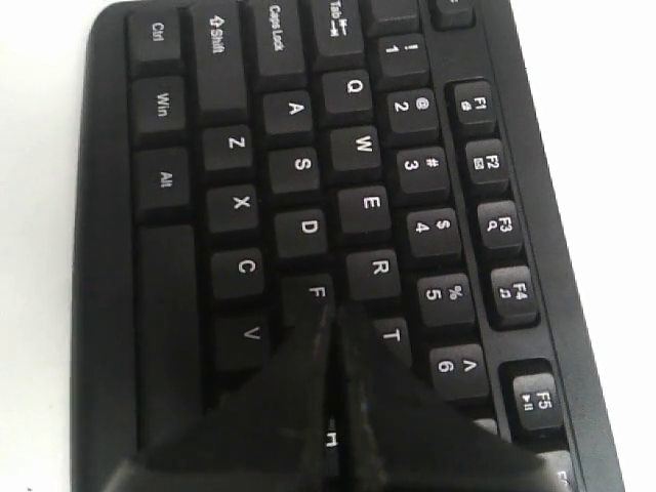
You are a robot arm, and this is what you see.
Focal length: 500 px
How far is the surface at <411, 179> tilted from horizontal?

2 degrees.

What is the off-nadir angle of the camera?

11 degrees.

